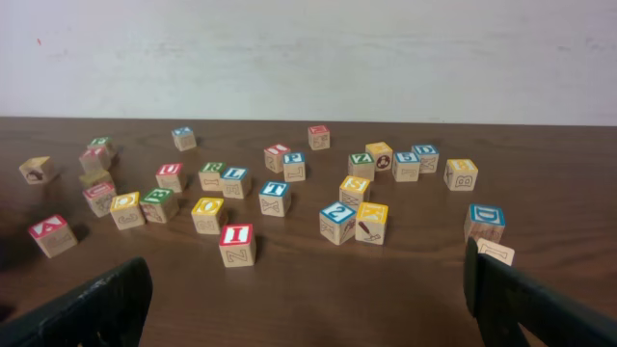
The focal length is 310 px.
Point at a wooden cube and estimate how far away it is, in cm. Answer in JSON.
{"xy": [52, 234], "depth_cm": 32.8}
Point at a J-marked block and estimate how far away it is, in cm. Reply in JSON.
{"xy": [337, 216], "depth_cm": 32.3}
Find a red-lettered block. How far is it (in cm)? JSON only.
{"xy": [170, 173], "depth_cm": 41.5}
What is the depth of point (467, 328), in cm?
24.4
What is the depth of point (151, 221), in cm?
37.7
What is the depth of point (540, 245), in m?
0.32
